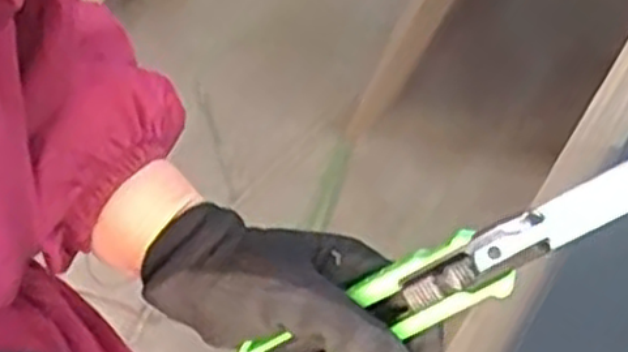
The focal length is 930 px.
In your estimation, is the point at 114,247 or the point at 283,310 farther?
the point at 114,247

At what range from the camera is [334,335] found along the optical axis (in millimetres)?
374

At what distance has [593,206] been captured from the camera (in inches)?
13.55

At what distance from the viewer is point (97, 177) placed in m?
0.403

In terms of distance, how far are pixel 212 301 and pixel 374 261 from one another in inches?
2.80

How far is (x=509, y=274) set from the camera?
1.208 feet

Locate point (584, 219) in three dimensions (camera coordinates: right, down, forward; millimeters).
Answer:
(102, 17, 350)

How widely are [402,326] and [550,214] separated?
0.079 metres

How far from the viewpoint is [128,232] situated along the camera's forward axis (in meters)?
0.416

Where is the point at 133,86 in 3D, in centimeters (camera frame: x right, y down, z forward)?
(-7.9, -3.9, 41.3)

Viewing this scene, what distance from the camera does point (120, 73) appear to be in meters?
0.418

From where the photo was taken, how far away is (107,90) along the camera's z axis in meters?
0.407

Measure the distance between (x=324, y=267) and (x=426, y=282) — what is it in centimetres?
4.5

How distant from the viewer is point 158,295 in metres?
0.414

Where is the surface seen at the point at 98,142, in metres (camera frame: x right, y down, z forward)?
(-0.091, -0.014, 0.401)

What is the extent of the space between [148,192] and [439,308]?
14.0 cm

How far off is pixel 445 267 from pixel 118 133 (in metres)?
0.153

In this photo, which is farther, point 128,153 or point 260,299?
point 128,153

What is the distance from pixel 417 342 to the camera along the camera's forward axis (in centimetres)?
38.6

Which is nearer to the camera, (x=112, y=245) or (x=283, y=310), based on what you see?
(x=283, y=310)
